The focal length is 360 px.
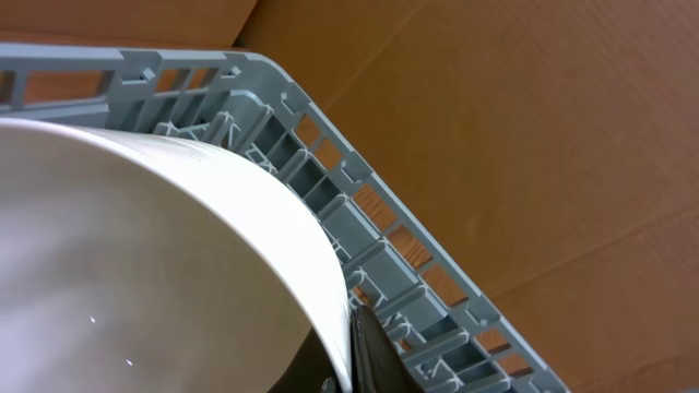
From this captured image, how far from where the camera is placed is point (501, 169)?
1.489 ft

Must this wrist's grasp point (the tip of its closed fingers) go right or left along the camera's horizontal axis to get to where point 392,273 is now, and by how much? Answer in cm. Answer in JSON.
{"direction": "right", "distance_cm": 4.4}

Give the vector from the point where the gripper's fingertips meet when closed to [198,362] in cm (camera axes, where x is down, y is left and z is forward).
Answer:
(3.4, 6.0, 4.9)

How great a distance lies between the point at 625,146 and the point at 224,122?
1.417 ft

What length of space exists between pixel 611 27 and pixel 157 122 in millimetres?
454

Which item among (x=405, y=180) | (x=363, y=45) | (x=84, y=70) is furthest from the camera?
(x=405, y=180)

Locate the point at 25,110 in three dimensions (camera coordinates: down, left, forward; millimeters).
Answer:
(-48, 183, 200)

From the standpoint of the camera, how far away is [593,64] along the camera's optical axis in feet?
1.256

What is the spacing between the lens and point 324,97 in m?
0.524

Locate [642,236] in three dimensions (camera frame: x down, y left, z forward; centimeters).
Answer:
(4.9, -34.8, 41.2)

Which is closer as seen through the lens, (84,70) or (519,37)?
(84,70)

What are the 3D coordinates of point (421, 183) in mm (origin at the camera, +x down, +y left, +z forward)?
(-16, -106, 505)

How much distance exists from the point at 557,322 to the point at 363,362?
0.534 metres

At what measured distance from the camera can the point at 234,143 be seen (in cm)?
35.4

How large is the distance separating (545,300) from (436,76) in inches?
13.32

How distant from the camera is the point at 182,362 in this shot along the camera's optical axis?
0.144 metres

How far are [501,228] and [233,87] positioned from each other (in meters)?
0.378

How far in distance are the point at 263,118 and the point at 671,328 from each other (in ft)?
1.779

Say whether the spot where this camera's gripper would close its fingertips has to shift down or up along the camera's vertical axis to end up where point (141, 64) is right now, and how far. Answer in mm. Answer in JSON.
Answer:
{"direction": "up", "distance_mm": 125}

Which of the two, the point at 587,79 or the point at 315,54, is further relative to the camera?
the point at 315,54

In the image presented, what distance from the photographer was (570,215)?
1.435ft

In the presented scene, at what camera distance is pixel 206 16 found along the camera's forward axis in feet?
1.491

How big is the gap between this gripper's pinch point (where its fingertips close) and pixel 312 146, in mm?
282

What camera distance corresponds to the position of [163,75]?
274 millimetres

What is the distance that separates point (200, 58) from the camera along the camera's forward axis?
285 millimetres

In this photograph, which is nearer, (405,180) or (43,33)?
(43,33)

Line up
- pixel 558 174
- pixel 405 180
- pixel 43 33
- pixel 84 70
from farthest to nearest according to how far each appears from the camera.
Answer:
pixel 405 180
pixel 558 174
pixel 43 33
pixel 84 70
